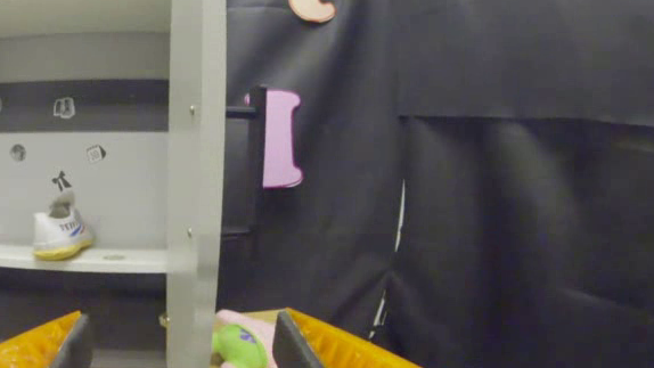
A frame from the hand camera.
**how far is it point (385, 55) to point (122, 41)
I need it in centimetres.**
About 81.6 centimetres, straight-line.

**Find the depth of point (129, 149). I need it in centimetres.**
66.2 centimetres or so.

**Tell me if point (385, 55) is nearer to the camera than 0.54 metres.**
no

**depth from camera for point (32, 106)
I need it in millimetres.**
Maybe 544 millimetres.

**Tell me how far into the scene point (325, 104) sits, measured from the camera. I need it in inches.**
42.4 inches or so.

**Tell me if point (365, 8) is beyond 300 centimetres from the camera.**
no

